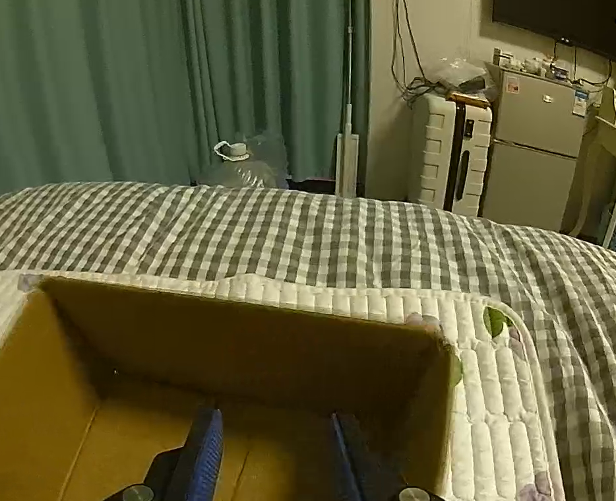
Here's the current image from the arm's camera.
Q: What's the distance to pixel (394, 210) from the camera position? (in centimetres) Round it. Reply in plain English.
A: Roughly 46 cm.
Q: camera distance: pixel (301, 176) less than pixel (205, 429)? Yes or no?
A: No
Q: How far does pixel (128, 8) lie from the point of view of this shot? (in centimetres) Round it. Reply in plain English.
A: 136 cm or so.
Q: which one closer to camera, pixel (485, 462) or pixel (324, 154)? Reply in plain English.
A: It looks like pixel (485, 462) is nearer.
Q: the depth at pixel (272, 336)? (in centimetres) Round it. Reply in plain English.
A: Looks like 19 cm.
Q: how far between pixel (205, 429) and pixel (324, 154)
(in centimetres) Round it. Reply in plain English.
A: Looks like 211 cm.
